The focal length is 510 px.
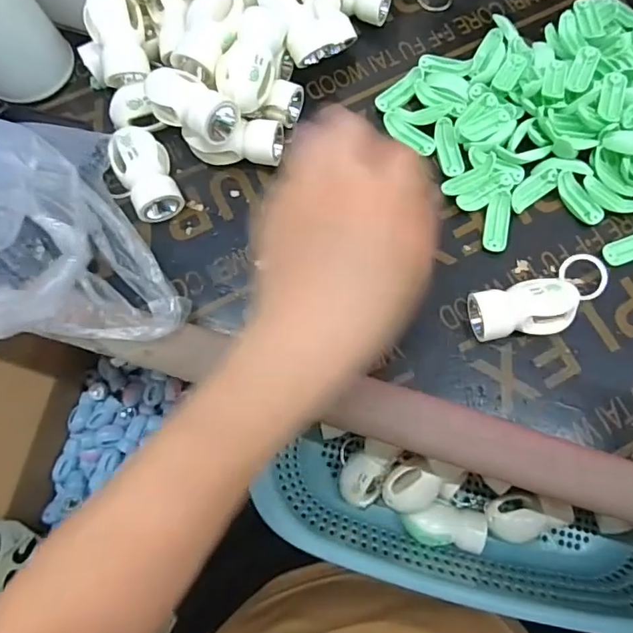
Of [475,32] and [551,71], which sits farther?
[475,32]

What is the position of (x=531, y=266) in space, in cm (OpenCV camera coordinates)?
(14.4, -3.4, 32.8)

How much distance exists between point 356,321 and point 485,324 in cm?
10.0

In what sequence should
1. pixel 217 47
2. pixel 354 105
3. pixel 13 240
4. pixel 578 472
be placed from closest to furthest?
pixel 13 240 < pixel 578 472 < pixel 217 47 < pixel 354 105

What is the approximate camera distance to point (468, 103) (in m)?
0.35

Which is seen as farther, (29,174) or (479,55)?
(479,55)

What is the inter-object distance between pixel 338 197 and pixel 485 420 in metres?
0.16

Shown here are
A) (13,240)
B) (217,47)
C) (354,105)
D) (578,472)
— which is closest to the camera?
(13,240)

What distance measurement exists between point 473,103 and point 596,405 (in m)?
0.22

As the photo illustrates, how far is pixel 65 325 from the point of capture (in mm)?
317

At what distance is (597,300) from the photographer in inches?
12.54

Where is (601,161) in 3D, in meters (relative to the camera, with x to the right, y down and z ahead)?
(0.197, -0.107, 0.327)

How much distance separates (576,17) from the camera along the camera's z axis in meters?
0.35

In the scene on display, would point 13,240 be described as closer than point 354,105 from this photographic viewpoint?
Yes

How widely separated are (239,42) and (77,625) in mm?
334

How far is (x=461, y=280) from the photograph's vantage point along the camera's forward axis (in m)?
0.33

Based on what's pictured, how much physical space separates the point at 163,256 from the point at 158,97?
102mm

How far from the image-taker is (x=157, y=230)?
0.36 metres

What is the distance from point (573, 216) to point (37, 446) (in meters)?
0.88

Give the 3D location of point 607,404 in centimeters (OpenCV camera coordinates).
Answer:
(17.9, 5.3, 30.5)

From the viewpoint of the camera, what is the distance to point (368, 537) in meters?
0.40

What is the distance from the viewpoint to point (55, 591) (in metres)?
0.27

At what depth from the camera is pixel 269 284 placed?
242 mm
